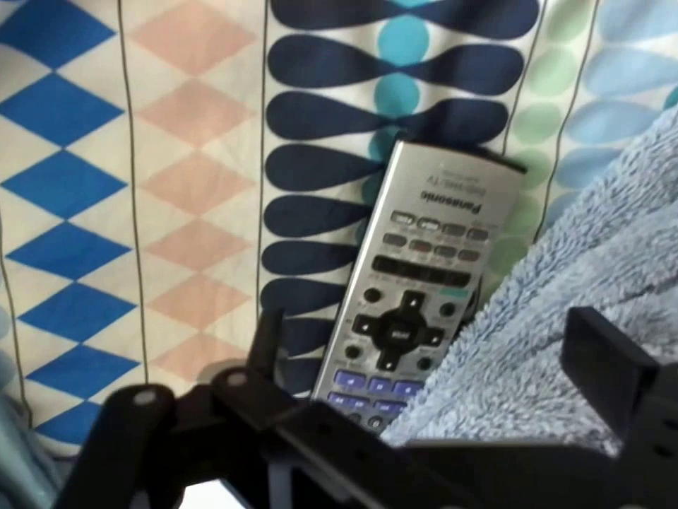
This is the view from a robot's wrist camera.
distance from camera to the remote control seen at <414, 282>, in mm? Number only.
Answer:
207
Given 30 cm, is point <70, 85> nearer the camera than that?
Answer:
yep
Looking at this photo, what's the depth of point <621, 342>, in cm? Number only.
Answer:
13.2
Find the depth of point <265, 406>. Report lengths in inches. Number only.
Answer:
4.1
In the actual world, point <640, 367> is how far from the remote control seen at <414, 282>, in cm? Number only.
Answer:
9.3
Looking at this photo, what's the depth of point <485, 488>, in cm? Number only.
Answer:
8.5
